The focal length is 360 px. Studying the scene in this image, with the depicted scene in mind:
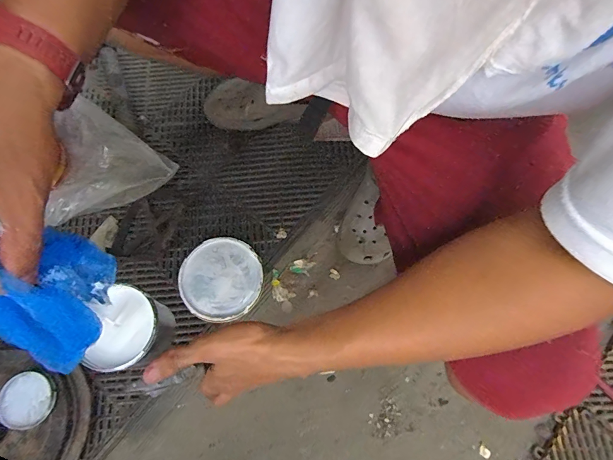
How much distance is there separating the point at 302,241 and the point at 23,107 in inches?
20.24

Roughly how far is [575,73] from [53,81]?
0.306m

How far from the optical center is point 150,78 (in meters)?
0.783

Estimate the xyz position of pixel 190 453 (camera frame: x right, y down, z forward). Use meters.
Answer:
(-0.189, 0.361, 0.571)

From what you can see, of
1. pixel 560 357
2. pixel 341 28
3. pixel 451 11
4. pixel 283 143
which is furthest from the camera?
pixel 283 143

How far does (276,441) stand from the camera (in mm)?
594

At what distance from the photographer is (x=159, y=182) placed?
26.12 inches

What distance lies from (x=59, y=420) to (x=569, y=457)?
0.792 metres

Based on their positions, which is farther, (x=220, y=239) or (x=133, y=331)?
(x=220, y=239)

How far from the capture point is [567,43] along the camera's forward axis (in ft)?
0.580

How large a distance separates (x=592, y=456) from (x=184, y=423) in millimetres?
663

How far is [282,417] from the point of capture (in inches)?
23.86

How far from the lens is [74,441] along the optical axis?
52.2 cm

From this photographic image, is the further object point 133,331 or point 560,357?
point 133,331

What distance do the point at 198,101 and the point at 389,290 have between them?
65.4 cm

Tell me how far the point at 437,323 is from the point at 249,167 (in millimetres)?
554

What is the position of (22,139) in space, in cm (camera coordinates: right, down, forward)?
(-17.0, -5.4, 20.6)

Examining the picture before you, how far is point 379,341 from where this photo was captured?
0.924ft

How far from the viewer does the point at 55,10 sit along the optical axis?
0.754ft

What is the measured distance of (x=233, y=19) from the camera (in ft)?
1.545

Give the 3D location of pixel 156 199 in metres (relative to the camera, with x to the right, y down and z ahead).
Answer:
(-0.295, -0.059, 0.688)

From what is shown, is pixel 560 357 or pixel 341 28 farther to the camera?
pixel 560 357

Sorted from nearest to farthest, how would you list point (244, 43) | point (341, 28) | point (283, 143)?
1. point (341, 28)
2. point (244, 43)
3. point (283, 143)
